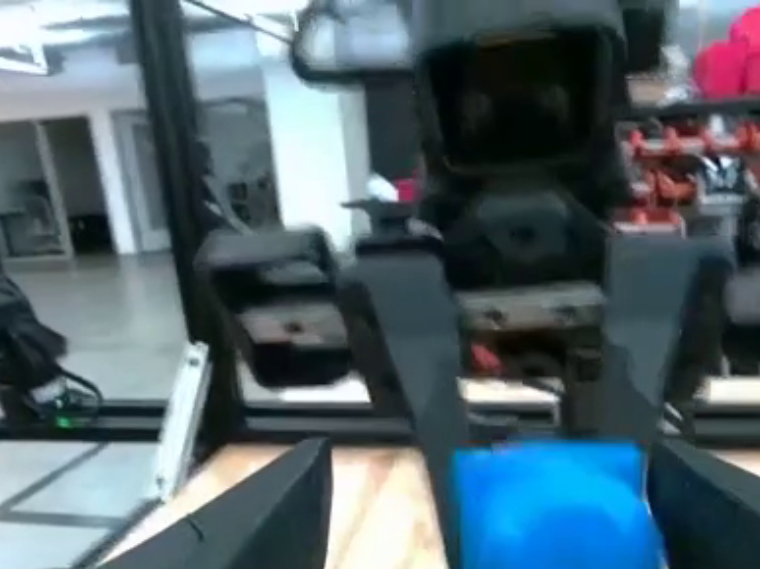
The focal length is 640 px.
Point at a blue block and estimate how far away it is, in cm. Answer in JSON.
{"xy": [560, 548], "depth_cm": 8.5}
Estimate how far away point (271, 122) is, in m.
4.611
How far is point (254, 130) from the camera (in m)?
4.648
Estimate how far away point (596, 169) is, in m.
0.175
